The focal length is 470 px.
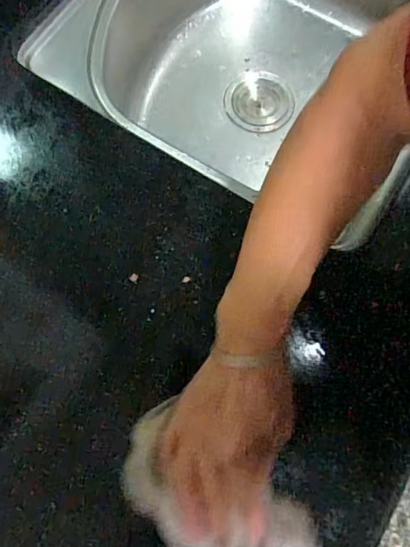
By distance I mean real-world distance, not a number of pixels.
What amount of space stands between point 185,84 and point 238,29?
0.138 metres

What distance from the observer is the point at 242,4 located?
2.455 feet

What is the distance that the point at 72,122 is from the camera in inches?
18.31

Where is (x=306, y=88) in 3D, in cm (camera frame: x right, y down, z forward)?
(16.1, -30.0, 74.1)

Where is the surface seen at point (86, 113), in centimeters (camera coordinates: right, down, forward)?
(-12.3, -16.7, 46.6)

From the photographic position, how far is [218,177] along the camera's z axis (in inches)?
19.21

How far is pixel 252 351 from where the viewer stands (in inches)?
13.90

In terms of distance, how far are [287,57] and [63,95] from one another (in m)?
0.447

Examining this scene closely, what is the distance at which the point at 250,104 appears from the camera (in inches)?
28.67

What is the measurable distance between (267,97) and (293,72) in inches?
2.87

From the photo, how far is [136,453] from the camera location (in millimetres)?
373

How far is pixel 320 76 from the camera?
0.744 m

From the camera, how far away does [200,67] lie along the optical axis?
29.12 inches

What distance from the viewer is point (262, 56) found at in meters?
0.758

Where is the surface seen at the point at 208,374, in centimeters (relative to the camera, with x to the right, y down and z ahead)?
(0.1, 7.4, 36.0)

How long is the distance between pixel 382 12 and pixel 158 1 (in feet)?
1.187
